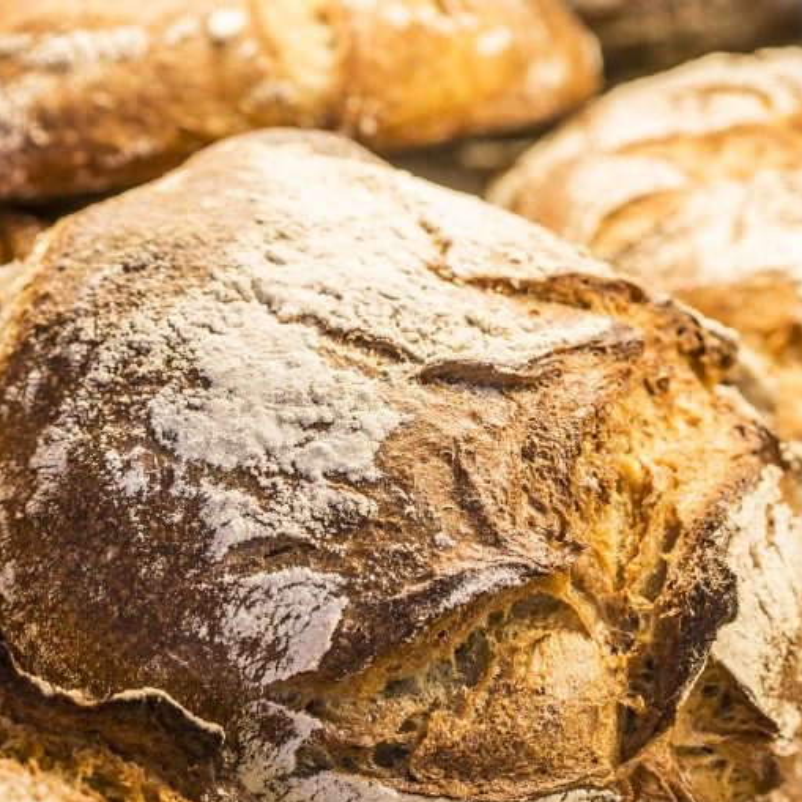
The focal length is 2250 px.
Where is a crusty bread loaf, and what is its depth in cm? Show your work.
Position in the image: (391, 514)
Opposite edges: (13, 303), (794, 739)
Span in the image = sqrt((794 - 13)^2 + (739 - 303)^2) = 894 px
Real span ≈ 23.5 cm
Depth = focal length * real span / span in the image = 2250 * 23.5 / 894 = 59.1 cm
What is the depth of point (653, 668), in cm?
59.6
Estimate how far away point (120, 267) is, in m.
0.61
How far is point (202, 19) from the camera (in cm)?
71.3
